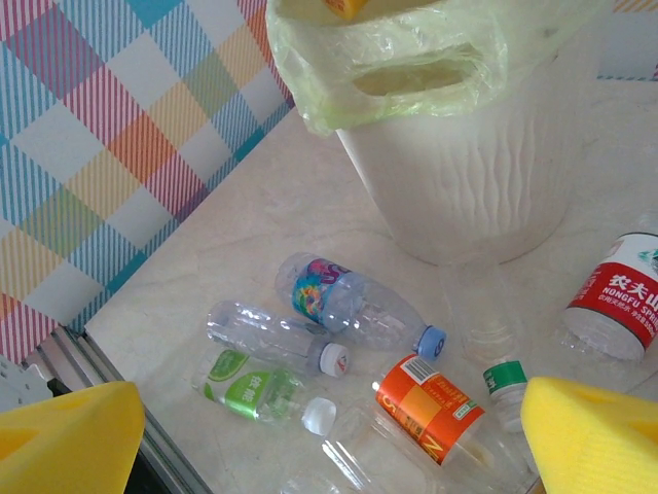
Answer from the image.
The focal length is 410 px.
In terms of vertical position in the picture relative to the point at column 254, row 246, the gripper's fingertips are further down.
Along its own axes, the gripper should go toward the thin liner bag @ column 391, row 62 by 38 mm right and 66 mm up.
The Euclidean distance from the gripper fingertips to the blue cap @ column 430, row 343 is 305 mm.
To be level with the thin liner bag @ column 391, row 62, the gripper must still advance 201 mm.
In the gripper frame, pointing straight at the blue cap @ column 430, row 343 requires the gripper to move down.
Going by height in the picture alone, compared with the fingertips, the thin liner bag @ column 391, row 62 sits higher.
